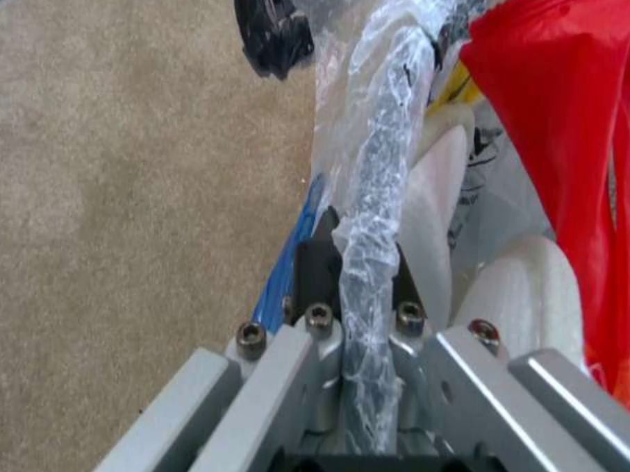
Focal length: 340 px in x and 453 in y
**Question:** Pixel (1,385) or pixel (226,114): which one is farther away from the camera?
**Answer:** Pixel (226,114)

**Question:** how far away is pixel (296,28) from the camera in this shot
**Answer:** 14.0 centimetres

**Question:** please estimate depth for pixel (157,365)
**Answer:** 34.9 centimetres

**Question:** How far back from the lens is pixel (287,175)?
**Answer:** 49.5 centimetres

